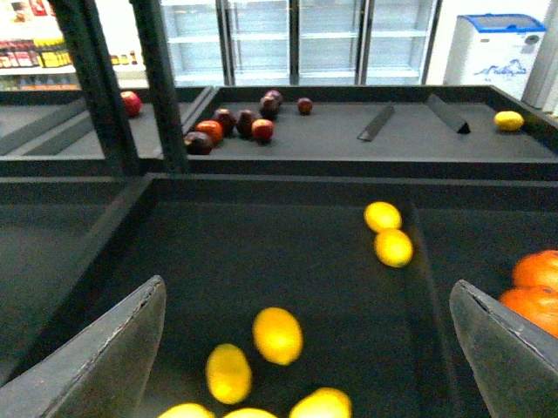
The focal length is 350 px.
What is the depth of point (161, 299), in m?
0.097
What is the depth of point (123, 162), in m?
0.873
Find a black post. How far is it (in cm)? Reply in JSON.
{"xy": [78, 16], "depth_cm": 67.2}
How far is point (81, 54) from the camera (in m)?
0.713
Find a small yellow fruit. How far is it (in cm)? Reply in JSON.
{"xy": [392, 243], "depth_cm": 66.7}
